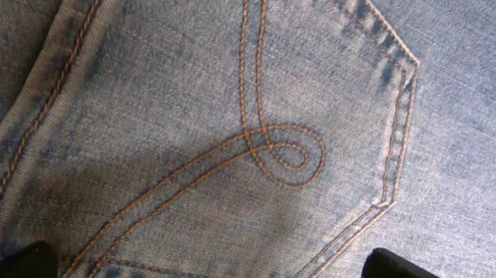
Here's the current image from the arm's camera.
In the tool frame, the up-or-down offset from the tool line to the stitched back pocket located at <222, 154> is 1.8 centimeters up.
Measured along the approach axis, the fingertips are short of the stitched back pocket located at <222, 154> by 3.2 centimeters.
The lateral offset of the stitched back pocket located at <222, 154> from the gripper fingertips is 0.4 centimeters to the right.
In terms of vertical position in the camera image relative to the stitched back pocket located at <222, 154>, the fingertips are further down.
